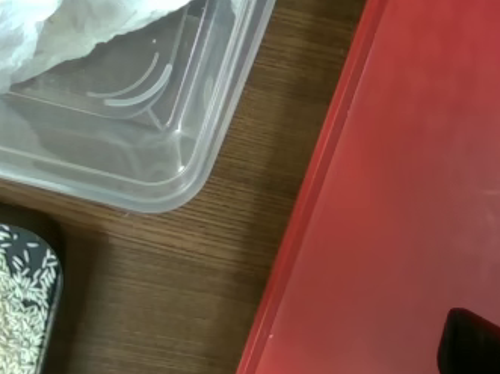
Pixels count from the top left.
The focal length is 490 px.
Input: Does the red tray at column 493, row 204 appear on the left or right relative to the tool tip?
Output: Going by the photo, right.
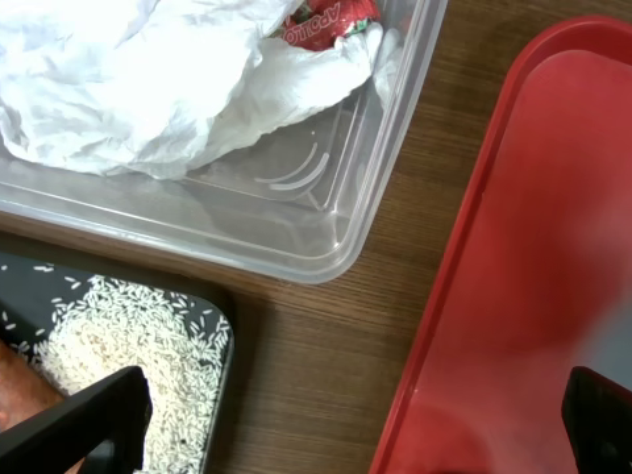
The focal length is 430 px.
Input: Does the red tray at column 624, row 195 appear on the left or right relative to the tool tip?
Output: Going by the photo, right.
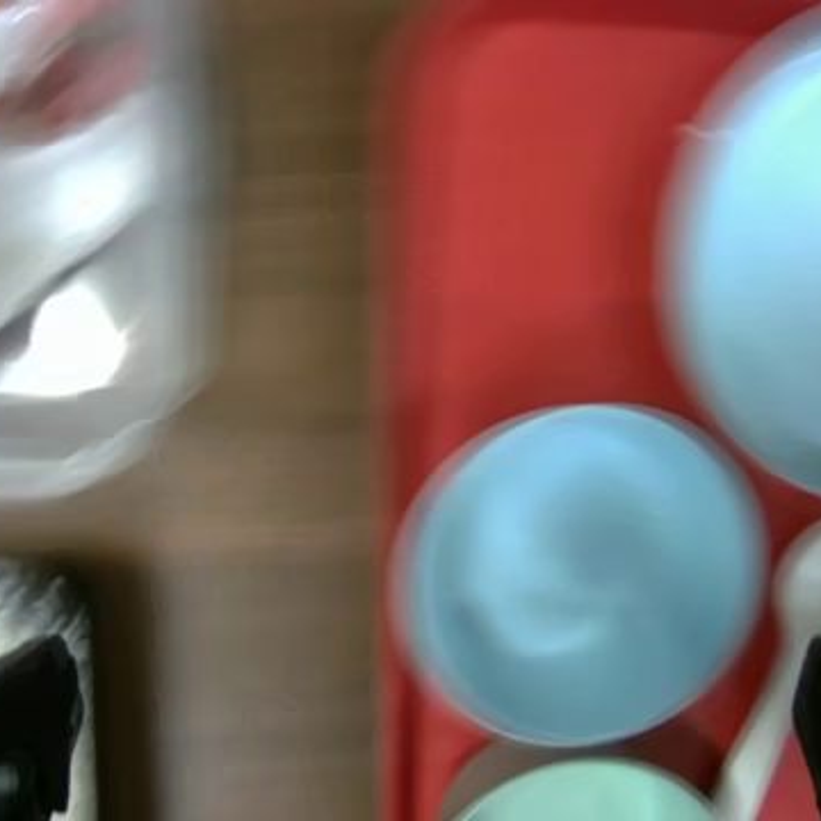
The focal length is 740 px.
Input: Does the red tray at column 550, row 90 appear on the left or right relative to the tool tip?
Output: Going by the photo, right.
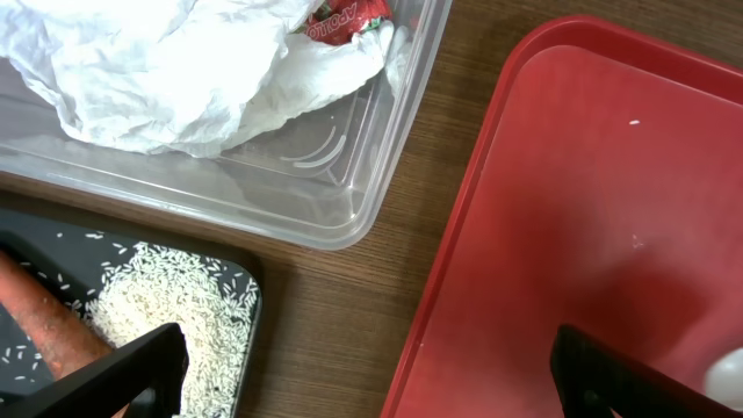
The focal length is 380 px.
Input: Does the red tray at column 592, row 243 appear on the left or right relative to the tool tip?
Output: Going by the photo, right.
